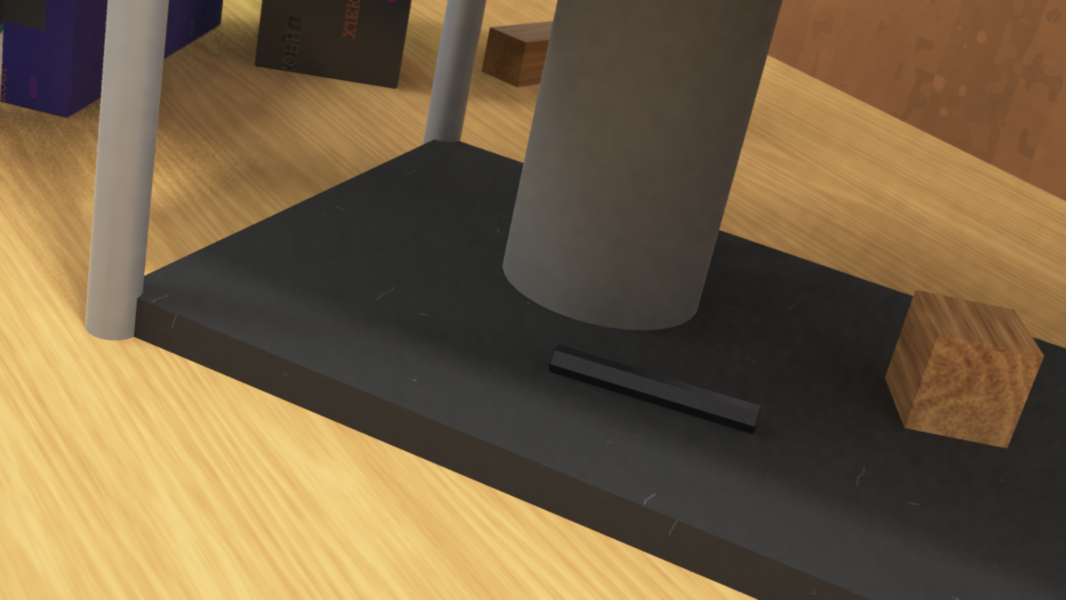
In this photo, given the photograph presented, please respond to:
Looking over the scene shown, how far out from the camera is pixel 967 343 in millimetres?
426

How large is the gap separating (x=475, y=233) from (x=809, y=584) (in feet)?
0.675

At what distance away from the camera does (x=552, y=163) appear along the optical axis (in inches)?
17.81

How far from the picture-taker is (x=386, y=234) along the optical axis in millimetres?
495

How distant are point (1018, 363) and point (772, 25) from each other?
129mm

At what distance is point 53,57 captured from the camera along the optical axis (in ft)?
1.840

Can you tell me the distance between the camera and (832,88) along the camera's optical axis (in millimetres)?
872

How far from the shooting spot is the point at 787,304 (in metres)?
0.510

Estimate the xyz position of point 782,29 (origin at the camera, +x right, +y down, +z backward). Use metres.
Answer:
(0.182, -0.197, -1.019)

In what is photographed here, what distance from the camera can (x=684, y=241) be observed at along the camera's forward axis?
456 mm

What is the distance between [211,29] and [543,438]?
41.1 cm

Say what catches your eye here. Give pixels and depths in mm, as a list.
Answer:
- cube [962,369]: 430 mm

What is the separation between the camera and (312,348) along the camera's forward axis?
40.9 cm

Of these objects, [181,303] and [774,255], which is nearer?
[181,303]

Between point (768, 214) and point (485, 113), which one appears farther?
point (485, 113)

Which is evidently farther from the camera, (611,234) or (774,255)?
(774,255)

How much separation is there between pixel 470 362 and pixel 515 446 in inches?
1.81

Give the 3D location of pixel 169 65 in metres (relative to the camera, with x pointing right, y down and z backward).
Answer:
(-0.171, -0.110, -0.657)
